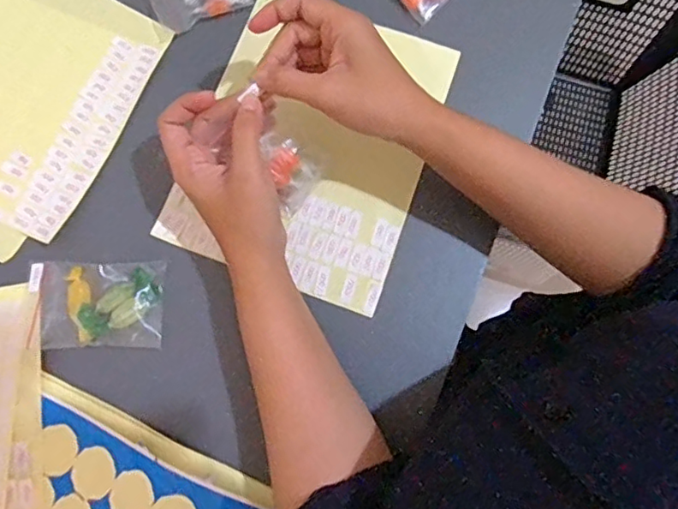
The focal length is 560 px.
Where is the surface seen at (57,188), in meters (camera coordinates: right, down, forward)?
(-0.202, -0.049, 0.396)

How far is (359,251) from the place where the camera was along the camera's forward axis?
1.283ft

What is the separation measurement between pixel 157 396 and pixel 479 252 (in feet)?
0.766

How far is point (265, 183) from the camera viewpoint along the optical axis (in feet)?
1.078

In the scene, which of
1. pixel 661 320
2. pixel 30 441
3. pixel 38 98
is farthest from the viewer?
pixel 38 98

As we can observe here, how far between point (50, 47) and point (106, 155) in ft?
0.347

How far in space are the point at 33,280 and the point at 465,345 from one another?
29.4 cm

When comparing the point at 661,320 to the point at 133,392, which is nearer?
the point at 661,320

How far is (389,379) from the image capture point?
1.216 ft

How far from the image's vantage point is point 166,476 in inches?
13.91

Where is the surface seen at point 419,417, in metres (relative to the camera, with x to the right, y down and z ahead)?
(0.050, 0.098, 0.361)

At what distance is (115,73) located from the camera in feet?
1.348

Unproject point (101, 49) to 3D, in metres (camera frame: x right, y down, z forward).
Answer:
(-0.185, -0.160, 0.414)

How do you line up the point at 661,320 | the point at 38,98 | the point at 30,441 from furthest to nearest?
1. the point at 38,98
2. the point at 30,441
3. the point at 661,320

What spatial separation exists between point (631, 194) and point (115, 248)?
0.335 metres

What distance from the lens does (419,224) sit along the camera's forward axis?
395mm

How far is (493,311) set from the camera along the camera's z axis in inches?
14.88

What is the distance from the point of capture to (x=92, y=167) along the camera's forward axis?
399 millimetres

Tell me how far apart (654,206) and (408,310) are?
163 millimetres

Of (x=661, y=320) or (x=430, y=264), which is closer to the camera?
(x=661, y=320)

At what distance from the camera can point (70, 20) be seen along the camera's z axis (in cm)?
41.9

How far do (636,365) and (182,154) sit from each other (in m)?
0.294
